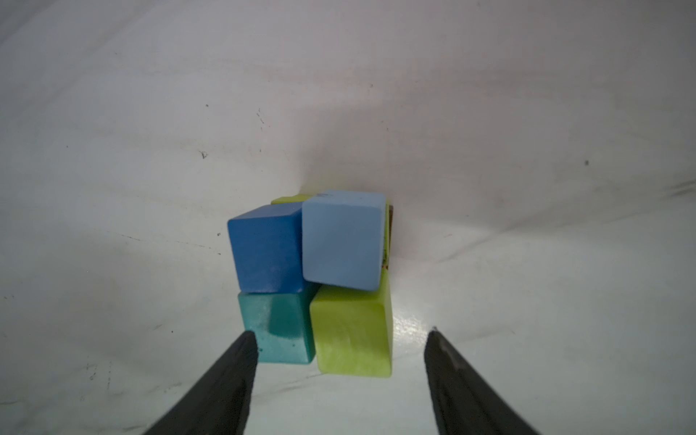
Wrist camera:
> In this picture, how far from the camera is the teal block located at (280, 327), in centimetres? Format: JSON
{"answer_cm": 10.2}
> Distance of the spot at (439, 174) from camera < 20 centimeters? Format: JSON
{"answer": true}
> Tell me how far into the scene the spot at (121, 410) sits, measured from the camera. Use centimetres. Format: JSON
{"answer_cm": 24.0}
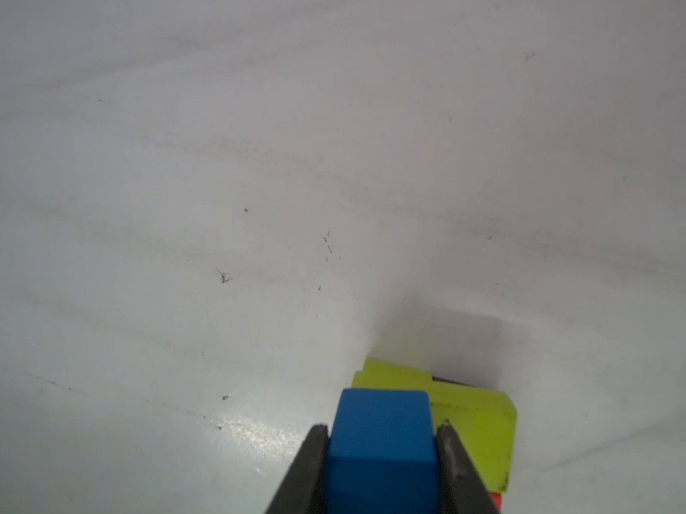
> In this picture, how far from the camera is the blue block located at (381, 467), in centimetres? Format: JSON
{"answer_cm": 8.3}
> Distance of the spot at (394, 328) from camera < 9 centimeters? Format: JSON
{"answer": false}
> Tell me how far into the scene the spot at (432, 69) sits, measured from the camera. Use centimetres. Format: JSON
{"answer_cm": 13.5}
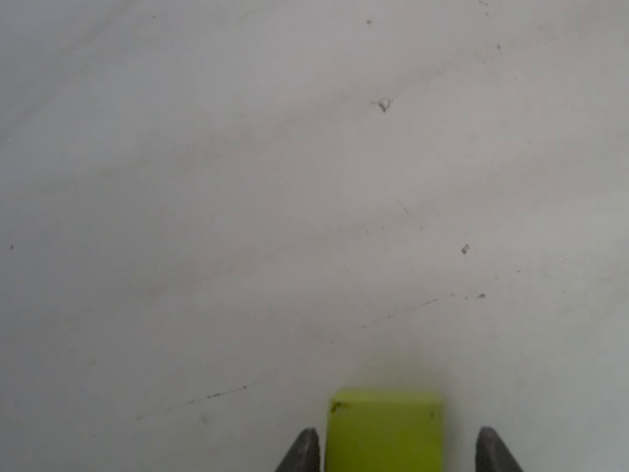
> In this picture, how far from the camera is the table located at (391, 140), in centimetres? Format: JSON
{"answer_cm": 12.3}
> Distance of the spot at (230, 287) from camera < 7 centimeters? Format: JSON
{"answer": false}
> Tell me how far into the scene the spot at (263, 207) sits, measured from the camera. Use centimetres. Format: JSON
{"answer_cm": 13.0}
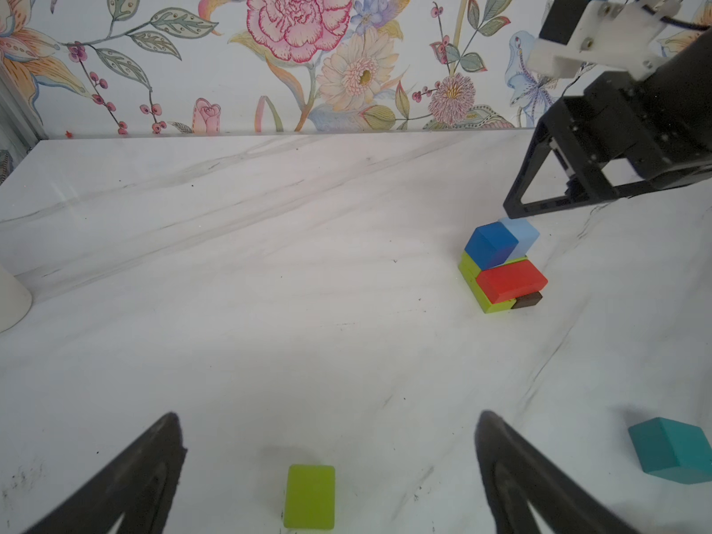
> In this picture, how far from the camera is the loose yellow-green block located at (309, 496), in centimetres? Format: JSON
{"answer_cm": 18.4}
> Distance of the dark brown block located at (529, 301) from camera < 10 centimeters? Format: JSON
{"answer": false}
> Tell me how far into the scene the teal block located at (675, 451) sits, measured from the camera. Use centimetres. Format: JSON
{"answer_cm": 23.4}
